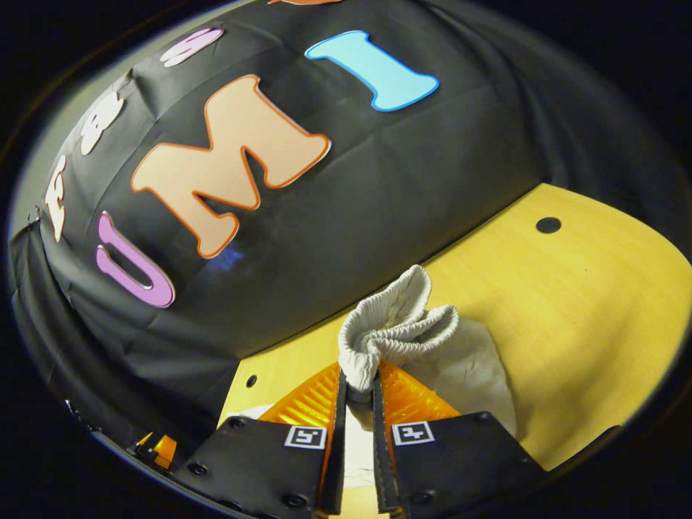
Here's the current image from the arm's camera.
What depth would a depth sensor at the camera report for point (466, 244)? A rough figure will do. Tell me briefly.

19 inches, roughly.

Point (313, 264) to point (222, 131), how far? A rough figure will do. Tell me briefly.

16 inches or so.

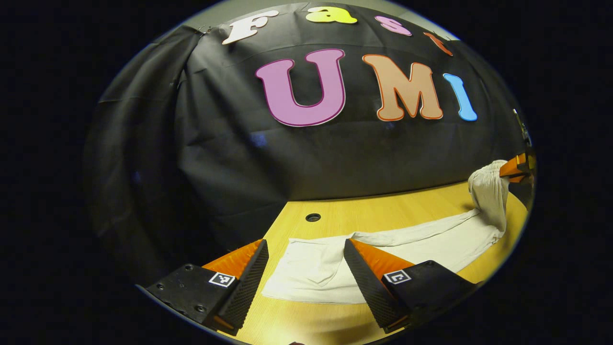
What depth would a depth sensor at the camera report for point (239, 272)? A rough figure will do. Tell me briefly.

3 inches, roughly.

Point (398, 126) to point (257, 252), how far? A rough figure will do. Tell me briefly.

22 inches or so.

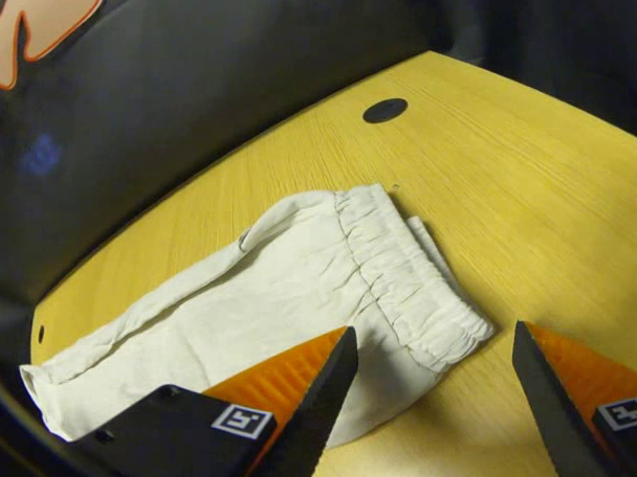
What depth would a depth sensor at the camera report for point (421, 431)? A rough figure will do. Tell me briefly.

5 inches, roughly.

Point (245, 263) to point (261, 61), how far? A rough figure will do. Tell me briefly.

14 inches or so.

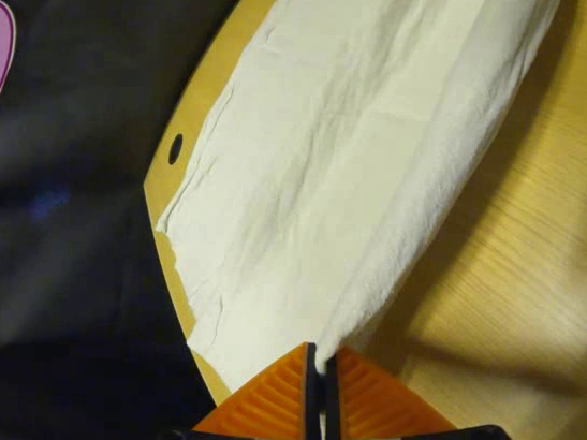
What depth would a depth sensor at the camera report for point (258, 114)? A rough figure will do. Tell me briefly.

12 inches, roughly.

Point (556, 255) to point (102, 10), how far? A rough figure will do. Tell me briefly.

26 inches or so.

